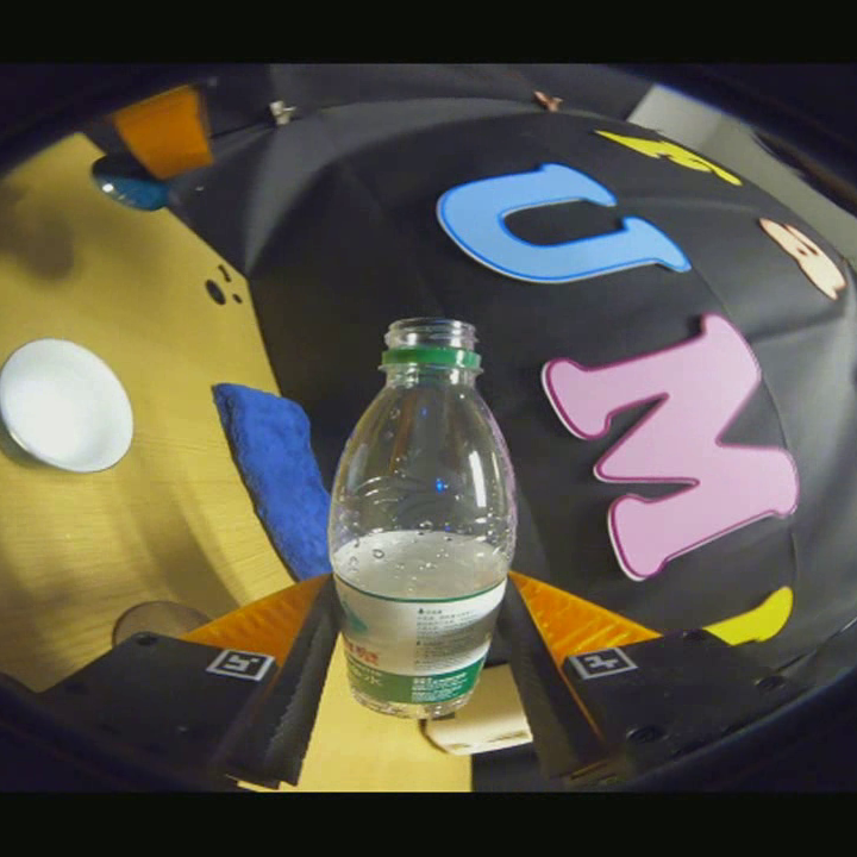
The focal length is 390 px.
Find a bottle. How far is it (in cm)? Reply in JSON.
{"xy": [424, 489], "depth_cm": 10.9}
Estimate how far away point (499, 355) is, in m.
0.535
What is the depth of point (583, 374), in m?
0.494
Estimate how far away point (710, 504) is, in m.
0.427
